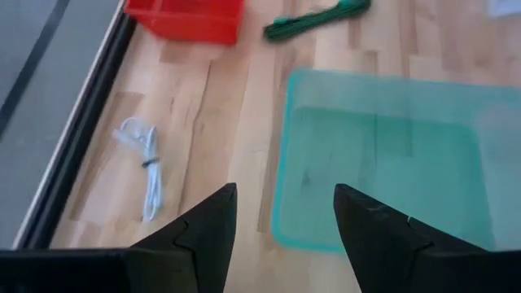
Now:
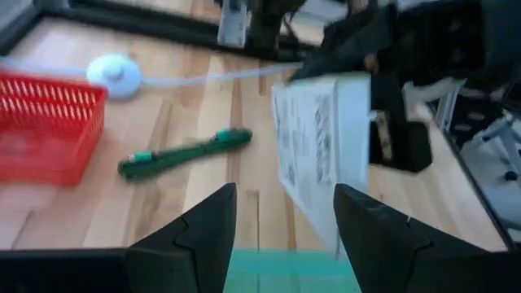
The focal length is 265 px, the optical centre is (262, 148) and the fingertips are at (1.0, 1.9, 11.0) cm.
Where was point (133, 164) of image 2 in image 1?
[273, 27]
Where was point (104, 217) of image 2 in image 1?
[258, 68]
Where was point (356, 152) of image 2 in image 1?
out of view
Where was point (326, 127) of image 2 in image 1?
out of view
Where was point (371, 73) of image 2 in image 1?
out of view
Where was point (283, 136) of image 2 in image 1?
out of view
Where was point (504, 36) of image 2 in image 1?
out of view
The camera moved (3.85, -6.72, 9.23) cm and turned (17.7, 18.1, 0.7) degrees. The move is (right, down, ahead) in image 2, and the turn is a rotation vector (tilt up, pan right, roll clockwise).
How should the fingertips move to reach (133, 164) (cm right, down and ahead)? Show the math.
Match in image 1: (273, 27)
Lens distortion: small
Corrected for the turn = (273, 27) rotated by (-17.7, -18.1, -0.7) degrees = (189, 115)
Parallax in x = 189 - 133 = 56 px
Pixels from centre = 189 - 262 = -73 px
Depth = (focal length × move right - pixels from centre × move ahead) / parallax = (265 × 3.85 - (-73) × 9.23) / 56 = (1020.25 - (-673.79)) / 56 = 1694.04 / 56 = 30.3 cm
Right of the camera ≈ -14.9 cm
Down from the camera ≈ 1.8 cm
Offset = (right, down, depth) - fingertips = (-14.9, 1.8, 30.3) - (1.0, 1.9, 11.0) = (-15.9, -0.1, 19.3) cm
Would closing now pinch that exact spot? no
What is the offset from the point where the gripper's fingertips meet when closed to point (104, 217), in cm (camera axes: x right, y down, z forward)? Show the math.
Match in image 1: (258, 68)
Lens distortion: small
Corrected for the turn = (258, 68) rotated by (-17.7, -18.1, -0.7) degrees = (172, 151)
Parallax in x = 172 - 104 = 68 px
Pixels from centre = 172 - 262 = -90 px
Depth = (focal length × move right - pixels from centre × move ahead) / parallax = (265 × 3.85 - (-90) × 9.23) / 68 = (1020.25 - (-830.7)) / 68 = 1850.95 / 68 = 27.2 cm
Right of the camera ≈ -16.5 cm
Down from the camera ≈ 7.2 cm
Offset = (right, down, depth) - fingertips = (-16.5, 7.2, 27.2) - (1.0, 1.9, 11.0) = (-17.5, 5.3, 16.2) cm
Would closing now pinch that exact spot? no
